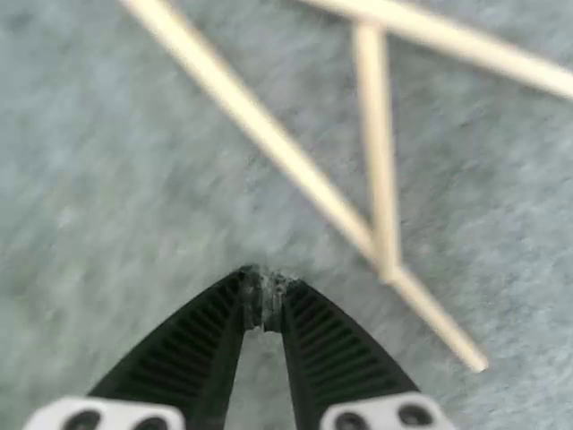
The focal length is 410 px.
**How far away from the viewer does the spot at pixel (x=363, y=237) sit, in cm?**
Around 12.5cm

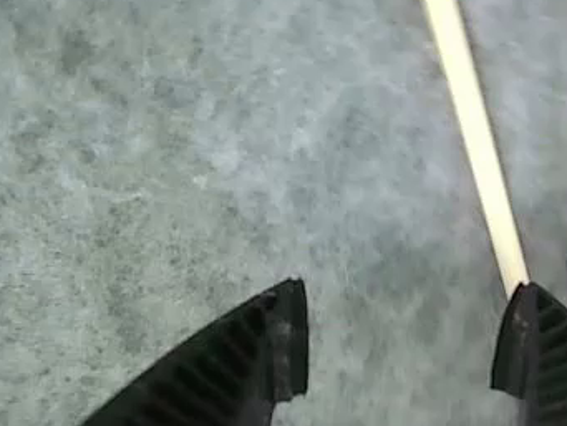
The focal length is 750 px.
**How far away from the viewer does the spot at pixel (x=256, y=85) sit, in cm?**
Around 15.8cm

